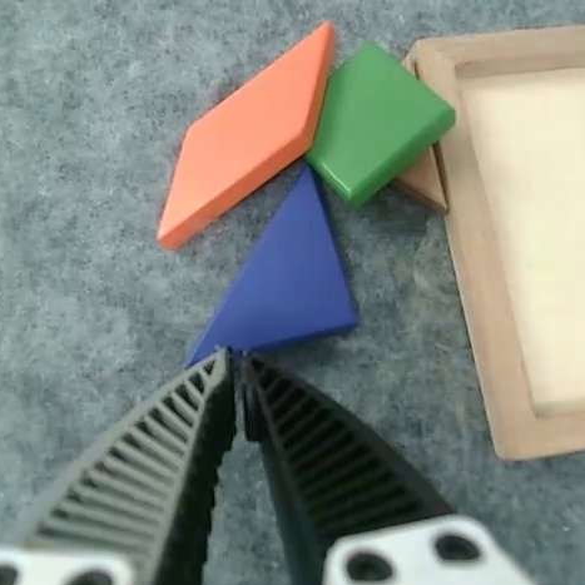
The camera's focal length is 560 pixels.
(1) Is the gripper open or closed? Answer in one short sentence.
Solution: The gripper is closed, or very nearly so.
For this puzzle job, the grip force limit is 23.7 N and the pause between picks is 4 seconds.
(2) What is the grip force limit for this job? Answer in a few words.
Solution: 23.7 N
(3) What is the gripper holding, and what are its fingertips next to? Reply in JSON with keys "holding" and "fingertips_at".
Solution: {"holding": null, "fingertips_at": "the edge of the blue triangle"}
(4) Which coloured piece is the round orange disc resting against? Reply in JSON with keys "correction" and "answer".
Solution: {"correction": "The orange piece is a parallelogram, not a round disc.", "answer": "the green piece"}
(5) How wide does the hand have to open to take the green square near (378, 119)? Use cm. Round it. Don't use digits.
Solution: four centimetres
